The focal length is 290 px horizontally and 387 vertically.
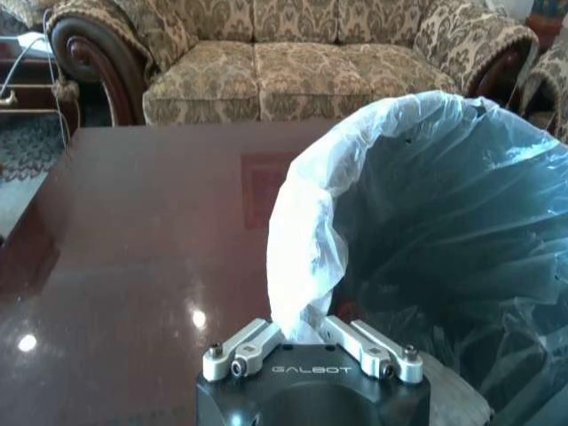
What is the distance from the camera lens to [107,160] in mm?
826

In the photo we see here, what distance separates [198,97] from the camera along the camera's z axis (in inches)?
50.73

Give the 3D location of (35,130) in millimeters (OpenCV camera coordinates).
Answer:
(-1559, -389, 1762)

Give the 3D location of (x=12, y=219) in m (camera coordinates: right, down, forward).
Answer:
(-1.307, 0.017, 1.353)

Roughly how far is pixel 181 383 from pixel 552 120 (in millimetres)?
1786

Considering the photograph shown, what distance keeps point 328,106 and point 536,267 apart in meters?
1.189

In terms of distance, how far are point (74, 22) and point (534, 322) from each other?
1535 millimetres

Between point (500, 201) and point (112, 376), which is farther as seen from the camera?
point (112, 376)

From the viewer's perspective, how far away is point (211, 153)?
0.871 m

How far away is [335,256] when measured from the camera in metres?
0.185

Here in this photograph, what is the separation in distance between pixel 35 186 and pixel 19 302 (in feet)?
4.196

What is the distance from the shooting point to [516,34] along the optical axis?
4.536ft

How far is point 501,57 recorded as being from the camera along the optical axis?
1.421 m

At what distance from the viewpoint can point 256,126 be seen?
39.49 inches

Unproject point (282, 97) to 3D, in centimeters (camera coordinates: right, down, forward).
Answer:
(-2.8, -41.0, 133.6)

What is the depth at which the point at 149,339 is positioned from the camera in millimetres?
487

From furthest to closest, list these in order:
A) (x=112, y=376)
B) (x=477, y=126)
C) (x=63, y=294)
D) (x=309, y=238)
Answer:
(x=63, y=294), (x=112, y=376), (x=477, y=126), (x=309, y=238)

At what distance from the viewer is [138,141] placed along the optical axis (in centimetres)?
90.4

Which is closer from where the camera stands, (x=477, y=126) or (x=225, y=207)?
(x=477, y=126)

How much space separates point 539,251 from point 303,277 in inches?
9.01

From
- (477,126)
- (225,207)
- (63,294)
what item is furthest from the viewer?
(225,207)

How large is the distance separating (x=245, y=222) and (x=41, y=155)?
1.635 m

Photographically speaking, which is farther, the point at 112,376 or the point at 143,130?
the point at 143,130
